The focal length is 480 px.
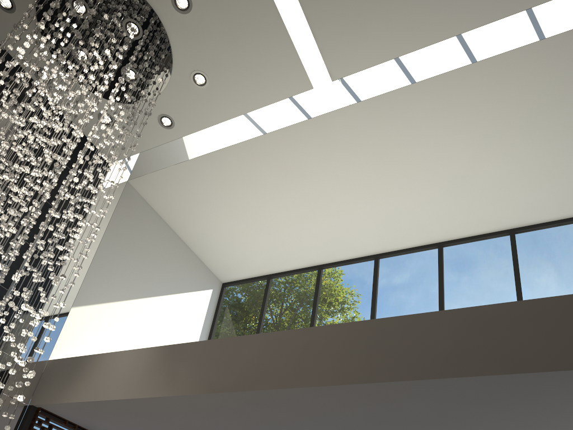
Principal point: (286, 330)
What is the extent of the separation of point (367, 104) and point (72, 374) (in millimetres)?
3966

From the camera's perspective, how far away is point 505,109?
4.70 metres

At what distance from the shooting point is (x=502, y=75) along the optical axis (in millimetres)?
4429

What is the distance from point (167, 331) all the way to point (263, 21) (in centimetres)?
390

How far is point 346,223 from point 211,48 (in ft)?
8.65

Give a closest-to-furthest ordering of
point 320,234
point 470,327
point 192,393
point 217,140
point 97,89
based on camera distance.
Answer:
point 470,327
point 192,393
point 97,89
point 217,140
point 320,234

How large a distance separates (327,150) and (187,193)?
1.99 m

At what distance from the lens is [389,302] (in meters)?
6.31

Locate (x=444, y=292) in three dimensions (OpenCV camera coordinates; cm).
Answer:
(197, -48, 602)

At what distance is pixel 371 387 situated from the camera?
10.6 feet

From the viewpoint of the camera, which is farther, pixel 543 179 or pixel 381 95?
pixel 543 179

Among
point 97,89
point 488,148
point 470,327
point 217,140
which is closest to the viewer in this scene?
point 470,327

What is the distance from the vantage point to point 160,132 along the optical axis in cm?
554

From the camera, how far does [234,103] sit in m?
5.09

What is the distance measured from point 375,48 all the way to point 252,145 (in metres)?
1.71

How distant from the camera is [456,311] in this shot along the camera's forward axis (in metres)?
3.15

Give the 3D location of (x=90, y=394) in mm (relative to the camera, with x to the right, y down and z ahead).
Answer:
(-1779, 577, 4388)

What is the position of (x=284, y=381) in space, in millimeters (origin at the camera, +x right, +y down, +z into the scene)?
(-14, 361, 3485)

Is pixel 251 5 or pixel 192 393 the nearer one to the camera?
pixel 192 393

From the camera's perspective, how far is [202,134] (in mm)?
5478

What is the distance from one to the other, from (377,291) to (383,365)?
3.44 m

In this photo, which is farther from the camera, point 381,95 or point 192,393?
point 381,95

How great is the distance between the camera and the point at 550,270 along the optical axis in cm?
553
